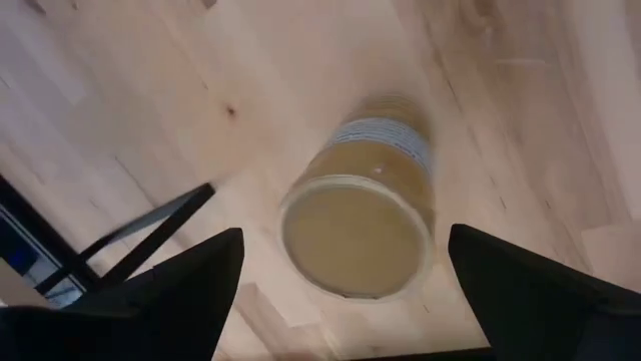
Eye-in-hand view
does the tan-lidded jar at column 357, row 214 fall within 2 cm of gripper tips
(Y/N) Y.
